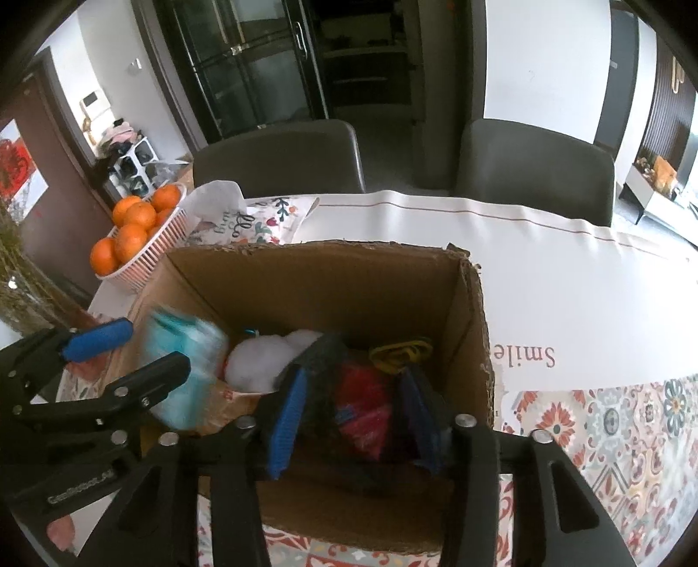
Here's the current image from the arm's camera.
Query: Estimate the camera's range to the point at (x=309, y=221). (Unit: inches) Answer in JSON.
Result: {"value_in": 15.8}
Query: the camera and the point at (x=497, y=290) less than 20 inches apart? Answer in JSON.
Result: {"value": true}
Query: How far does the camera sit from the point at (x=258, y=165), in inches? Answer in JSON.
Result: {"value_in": 17.2}
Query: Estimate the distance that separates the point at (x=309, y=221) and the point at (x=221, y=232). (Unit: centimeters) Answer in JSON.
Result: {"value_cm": 13.7}
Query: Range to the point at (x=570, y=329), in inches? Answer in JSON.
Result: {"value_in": 9.8}
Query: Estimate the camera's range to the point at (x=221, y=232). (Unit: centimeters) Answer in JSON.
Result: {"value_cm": 33.3}
